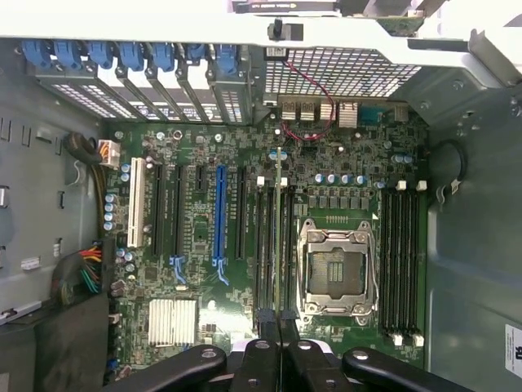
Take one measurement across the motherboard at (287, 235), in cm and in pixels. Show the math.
Actual span ≈ 30.9 cm
Opposite edges: (114, 237), (425, 235)
Span in the image = sqrt((425 - 114)^2 + (237 - 235)^2) = 311 px
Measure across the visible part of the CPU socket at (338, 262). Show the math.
Actual span ≈ 8.3 cm
Opposite edges: (337, 315), (339, 230)
Span in the image = sqrt((339 - 337)^2 + (315 - 230)^2) = 85 px
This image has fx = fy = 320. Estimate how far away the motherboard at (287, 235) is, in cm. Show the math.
Distance from the camera = focal length * actual span / span in the image = 320 * 30.9 / 311 = 31.8 cm
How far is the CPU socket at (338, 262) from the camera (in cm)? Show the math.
Distance from the camera = focal length * actual span / span in the image = 320 * 8.3 / 85 = 31.2 cm
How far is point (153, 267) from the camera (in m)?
0.317
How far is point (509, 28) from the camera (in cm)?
18.0
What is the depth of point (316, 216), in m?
0.321
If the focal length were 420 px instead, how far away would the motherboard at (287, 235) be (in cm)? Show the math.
Distance from the camera = focal length * actual span / span in the image = 420 * 30.9 / 311 = 41.7 cm
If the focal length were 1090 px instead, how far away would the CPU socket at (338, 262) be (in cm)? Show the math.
Distance from the camera = focal length * actual span / span in the image = 1090 * 8.3 / 85 = 106.4 cm
